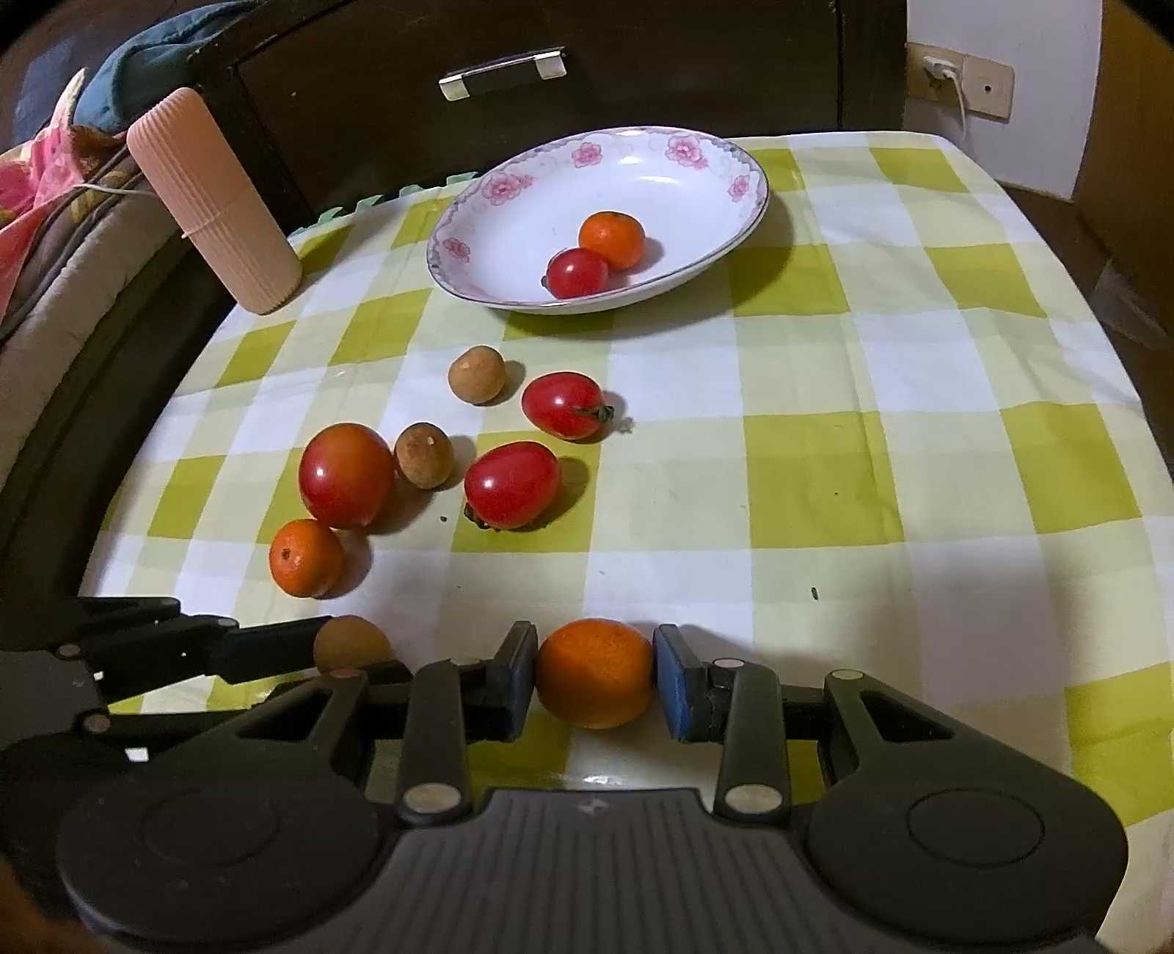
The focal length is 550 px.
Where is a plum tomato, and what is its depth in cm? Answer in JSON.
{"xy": [564, 405], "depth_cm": 20.4}
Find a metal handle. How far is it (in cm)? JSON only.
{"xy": [511, 71], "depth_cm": 27.5}
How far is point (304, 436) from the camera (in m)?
0.259
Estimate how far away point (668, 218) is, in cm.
26.9
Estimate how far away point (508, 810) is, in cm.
5.4
